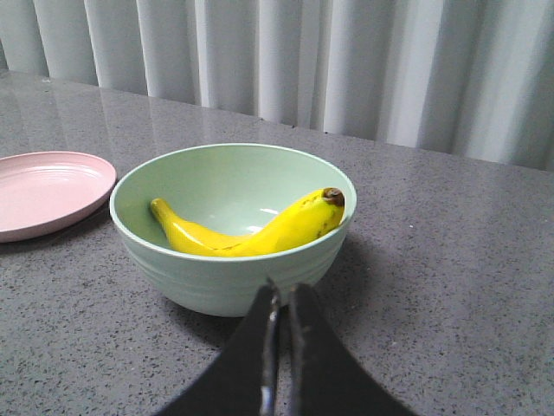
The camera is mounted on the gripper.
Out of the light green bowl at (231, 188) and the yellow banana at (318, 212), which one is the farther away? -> The light green bowl is deeper.
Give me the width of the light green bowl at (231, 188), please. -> It measures about 15.7 cm.
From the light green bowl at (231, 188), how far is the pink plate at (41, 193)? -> 25.2 cm or so.
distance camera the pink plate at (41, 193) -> Looks like 51.6 cm.
